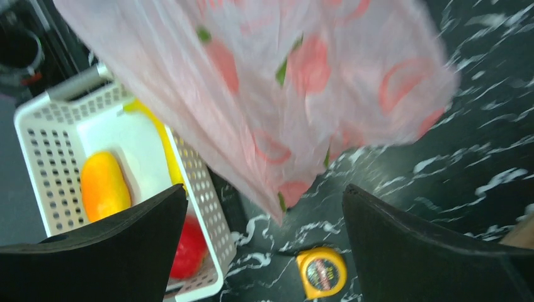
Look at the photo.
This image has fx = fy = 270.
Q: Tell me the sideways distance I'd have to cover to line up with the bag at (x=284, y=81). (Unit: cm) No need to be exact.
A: right by 3
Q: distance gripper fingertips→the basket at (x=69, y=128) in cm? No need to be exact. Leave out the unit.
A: 40
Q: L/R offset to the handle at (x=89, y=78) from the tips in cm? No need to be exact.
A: left by 21
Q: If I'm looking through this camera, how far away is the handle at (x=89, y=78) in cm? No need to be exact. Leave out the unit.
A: 33
